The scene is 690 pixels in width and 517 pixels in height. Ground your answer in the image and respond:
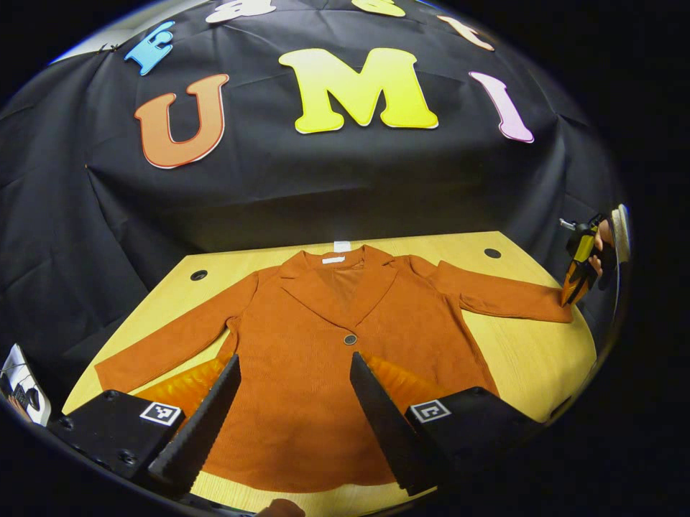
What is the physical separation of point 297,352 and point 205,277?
1.288ft

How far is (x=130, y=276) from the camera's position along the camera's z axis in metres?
0.55

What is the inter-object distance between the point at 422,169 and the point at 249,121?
435 millimetres

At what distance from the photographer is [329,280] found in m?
0.49

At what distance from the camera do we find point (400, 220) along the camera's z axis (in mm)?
614

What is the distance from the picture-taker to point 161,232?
568 mm

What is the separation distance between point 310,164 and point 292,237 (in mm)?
245

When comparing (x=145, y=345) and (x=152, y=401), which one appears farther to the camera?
(x=145, y=345)

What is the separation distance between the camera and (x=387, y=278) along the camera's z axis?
18.73 inches

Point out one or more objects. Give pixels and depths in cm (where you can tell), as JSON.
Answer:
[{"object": "tabletop", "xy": [529, 358]}, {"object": "shoulders", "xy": [256, 289], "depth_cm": 47.8}, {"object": "garment", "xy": [336, 373], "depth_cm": 28.6}]

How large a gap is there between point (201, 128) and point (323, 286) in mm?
538

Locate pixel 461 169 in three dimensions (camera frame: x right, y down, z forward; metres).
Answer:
(0.320, -0.260, 0.511)

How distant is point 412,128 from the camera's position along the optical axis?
1.480 feet

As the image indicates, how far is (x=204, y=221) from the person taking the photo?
1.849ft

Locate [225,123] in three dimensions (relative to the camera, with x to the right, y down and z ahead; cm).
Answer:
(-26.6, -38.0, 41.0)

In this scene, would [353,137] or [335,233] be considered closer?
[353,137]

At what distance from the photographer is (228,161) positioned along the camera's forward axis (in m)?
0.46

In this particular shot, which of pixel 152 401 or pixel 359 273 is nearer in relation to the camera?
pixel 152 401
